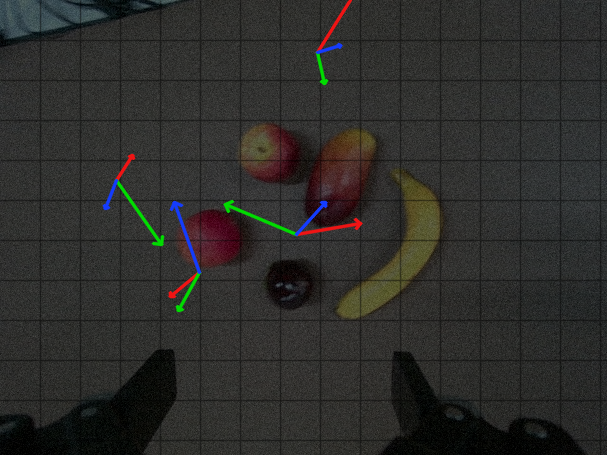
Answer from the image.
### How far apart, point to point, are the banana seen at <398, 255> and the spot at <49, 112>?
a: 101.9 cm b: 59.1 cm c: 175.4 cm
b

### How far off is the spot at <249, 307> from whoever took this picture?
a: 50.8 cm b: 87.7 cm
a

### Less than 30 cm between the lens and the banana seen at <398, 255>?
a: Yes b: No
b

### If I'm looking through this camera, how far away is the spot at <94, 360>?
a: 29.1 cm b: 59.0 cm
b

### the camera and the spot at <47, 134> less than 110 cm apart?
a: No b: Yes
b

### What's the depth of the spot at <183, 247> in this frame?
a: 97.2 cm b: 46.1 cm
b

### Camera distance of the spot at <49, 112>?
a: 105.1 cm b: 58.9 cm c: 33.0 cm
b

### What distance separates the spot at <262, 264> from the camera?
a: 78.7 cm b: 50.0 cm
b

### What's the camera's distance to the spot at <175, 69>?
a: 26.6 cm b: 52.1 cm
b

